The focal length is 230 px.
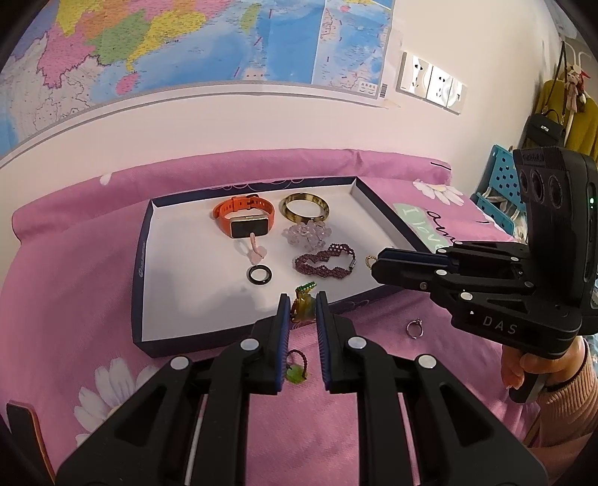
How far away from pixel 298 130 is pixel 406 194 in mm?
221

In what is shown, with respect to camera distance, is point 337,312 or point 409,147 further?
point 409,147

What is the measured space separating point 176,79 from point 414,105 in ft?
1.452

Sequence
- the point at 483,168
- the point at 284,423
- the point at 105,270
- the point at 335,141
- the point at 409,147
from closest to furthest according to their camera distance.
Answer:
the point at 284,423 < the point at 105,270 < the point at 335,141 < the point at 409,147 < the point at 483,168

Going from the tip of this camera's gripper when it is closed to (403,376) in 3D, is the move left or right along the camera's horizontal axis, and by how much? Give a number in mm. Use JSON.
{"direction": "right", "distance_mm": 35}

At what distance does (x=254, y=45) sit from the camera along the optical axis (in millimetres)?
228

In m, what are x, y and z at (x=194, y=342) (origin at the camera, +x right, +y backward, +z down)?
(-0.076, -0.139, 0.071)

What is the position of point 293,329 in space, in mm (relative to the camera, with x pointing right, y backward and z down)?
(-6, -182, 74)

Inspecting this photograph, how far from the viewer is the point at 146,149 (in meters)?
0.267

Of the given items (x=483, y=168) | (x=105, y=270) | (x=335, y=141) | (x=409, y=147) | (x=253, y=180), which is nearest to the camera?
(x=105, y=270)

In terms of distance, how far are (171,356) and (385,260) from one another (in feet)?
0.581

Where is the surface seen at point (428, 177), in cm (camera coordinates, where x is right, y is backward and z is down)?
(32.4, -50.6, -16.2)

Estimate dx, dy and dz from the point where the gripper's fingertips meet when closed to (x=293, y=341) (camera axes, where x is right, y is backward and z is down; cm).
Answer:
(-0.6, -4.4, 4.6)

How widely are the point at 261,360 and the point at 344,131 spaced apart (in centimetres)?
40.0

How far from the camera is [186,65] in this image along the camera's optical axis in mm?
212

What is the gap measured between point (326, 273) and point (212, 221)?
14.8 cm

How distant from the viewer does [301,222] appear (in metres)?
0.278

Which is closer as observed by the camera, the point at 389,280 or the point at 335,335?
the point at 335,335

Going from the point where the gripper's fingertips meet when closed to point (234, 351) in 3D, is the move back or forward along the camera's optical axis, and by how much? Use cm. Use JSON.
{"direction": "back", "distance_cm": 5.7}

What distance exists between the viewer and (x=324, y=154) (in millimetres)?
380

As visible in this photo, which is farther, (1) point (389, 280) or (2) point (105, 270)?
(2) point (105, 270)

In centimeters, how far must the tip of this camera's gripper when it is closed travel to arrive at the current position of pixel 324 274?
9.9

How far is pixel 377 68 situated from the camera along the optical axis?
306 mm

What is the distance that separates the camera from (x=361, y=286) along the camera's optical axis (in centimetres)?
22.6

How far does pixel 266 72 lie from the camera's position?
263 millimetres

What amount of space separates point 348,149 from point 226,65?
26.2cm

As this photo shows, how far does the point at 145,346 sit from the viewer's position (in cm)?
12.3
